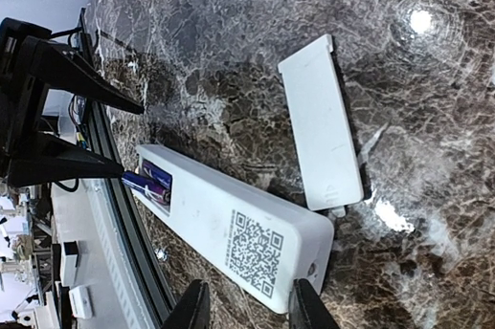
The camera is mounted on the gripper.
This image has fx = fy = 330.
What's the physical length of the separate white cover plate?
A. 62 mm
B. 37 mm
A
